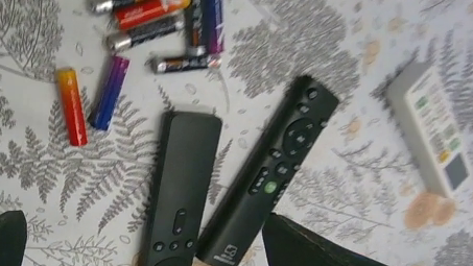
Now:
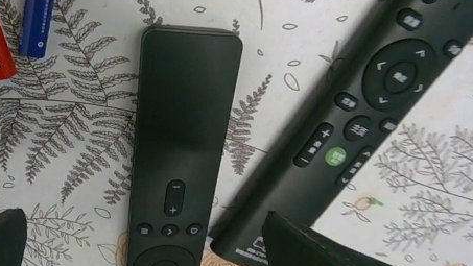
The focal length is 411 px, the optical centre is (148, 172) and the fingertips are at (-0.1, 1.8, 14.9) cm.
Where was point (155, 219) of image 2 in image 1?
[166, 238]
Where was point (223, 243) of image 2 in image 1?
[205, 253]
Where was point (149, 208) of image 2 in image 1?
[163, 230]
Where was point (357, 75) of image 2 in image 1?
[280, 138]
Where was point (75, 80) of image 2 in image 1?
[119, 146]
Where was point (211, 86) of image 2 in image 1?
[204, 146]
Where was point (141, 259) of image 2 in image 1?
out of view
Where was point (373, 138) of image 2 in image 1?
[289, 174]
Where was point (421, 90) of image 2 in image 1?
[309, 146]
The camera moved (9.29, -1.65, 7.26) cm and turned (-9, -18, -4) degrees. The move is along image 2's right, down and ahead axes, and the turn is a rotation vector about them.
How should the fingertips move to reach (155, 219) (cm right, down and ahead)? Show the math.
Match in image 1: (166, 238)
Lens distortion: small
With the camera's turn undone = (166, 238) rotated by (9, 18, 4) degrees = (298, 180)
Parallax in x = 298 − 155 = 143 px
Pixels from centre = 298 − 148 = 150 px
Depth = (focal length × move right − pixels from centre × move ahead) ÷ parallax = (411 × 9.29 − 150 × 7.26) ÷ 143 = (3818.19 − 1089) ÷ 143 = 2729.19 ÷ 143 = 19.1 cm
Right of the camera = (x − centre x) × depth ÷ focal length = (155 − 148) × 19.1 ÷ 411 = 0.3 cm
Down from the camera = (y − centre y) × depth ÷ focal length = (219 − 172) × 19.1 ÷ 411 = 2.2 cm
From the fingertips = (right, down, depth) − fingertips = (0.3, 2.2, 19.1) − (-0.1, 1.8, 14.9) = (0.4, 0.4, 4.2) cm
Would closing now pinch that exact spot? no
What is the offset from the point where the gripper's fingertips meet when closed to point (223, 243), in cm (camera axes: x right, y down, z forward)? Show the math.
Match in image 1: (205, 253)
Lens distortion: small
With the camera's turn undone = (205, 253) rotated by (9, 18, 4) degrees = (341, 200)
Parallax in x = 341 − 223 = 118 px
Pixels from centre = 341 − 148 = 193 px
Depth = (focal length × move right − pixels from centre × move ahead) ÷ parallax = (411 × 9.29 − 193 × 7.26) ÷ 118 = (3818.19 − 1401.18) ÷ 118 = 2417.01 ÷ 118 = 20.5 cm
Right of the camera = (x − centre x) × depth ÷ focal length = (223 − 148) × 20.5 ÷ 411 = 3.7 cm
Down from the camera = (y − centre y) × depth ÷ focal length = (243 − 172) × 20.5 ÷ 411 = 3.5 cm
From the fingertips = (right, down, depth) − fingertips = (3.7, 3.5, 20.5) − (-0.1, 1.8, 14.9) = (3.8, 1.7, 5.6) cm
Would closing now pinch that exact spot? no
